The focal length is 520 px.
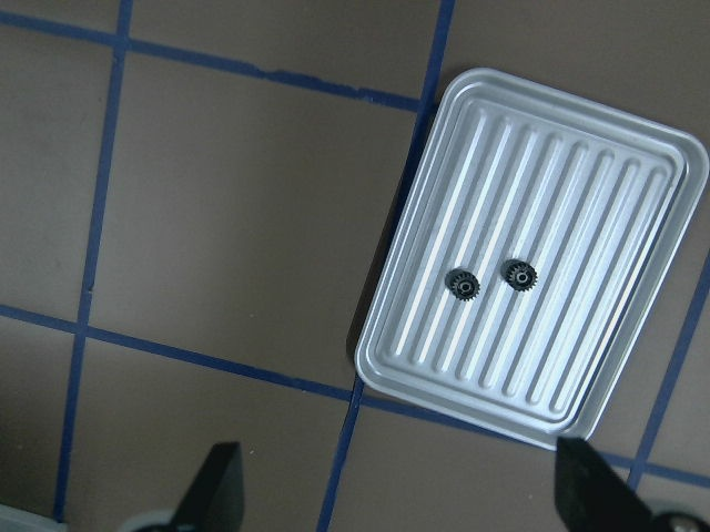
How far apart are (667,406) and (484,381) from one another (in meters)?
0.148

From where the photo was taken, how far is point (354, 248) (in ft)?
1.352

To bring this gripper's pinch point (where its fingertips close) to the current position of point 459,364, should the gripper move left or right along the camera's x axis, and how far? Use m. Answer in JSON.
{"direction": "right", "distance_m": 0.071}

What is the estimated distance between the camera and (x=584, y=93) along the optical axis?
379mm

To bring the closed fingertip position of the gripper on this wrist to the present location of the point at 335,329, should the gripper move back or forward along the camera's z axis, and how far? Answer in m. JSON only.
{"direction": "forward", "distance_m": 0.265}

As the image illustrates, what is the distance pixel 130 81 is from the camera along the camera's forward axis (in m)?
0.403

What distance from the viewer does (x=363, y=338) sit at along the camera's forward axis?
411 millimetres

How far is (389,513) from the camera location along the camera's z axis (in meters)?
0.451

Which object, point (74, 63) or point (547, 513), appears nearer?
point (74, 63)

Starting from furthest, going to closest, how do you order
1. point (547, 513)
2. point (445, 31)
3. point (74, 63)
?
point (547, 513)
point (74, 63)
point (445, 31)

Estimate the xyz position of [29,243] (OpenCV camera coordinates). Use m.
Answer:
(-0.277, -0.019, 0.435)

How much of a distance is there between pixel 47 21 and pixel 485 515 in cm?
54.1

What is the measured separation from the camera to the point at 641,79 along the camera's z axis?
0.373m

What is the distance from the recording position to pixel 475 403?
1.395 ft

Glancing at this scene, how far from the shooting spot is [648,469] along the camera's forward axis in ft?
1.396

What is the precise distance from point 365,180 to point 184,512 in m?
0.318

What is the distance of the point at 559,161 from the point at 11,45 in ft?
1.434

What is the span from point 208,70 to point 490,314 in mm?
291

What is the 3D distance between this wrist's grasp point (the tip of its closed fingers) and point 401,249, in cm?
25.8

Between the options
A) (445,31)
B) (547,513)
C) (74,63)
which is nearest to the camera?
(445,31)

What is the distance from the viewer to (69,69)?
0.406 metres

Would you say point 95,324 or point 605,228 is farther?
point 95,324

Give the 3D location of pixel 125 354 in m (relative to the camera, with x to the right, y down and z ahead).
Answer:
(-0.200, 0.076, 0.445)

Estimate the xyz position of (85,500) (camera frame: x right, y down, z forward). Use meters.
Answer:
(-0.251, 0.217, 0.475)

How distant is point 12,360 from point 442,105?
16.78 inches

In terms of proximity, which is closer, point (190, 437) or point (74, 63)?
point (74, 63)

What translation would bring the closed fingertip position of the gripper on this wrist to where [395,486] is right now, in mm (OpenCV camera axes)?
(21, 133, 286)
